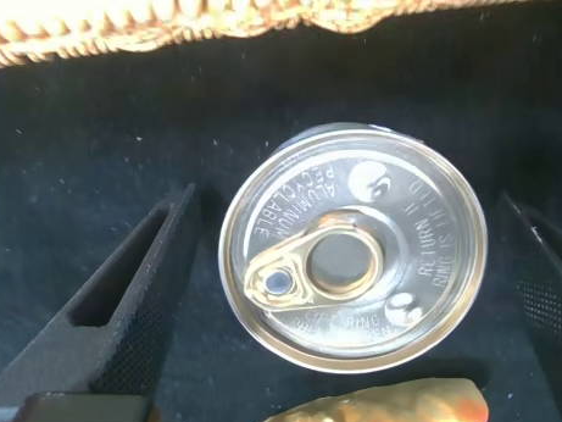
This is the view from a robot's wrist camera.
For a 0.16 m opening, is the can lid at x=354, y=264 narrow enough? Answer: Yes.
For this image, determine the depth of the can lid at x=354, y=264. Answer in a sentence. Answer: The scene depth at the can lid at x=354, y=264 is 0.10 m.
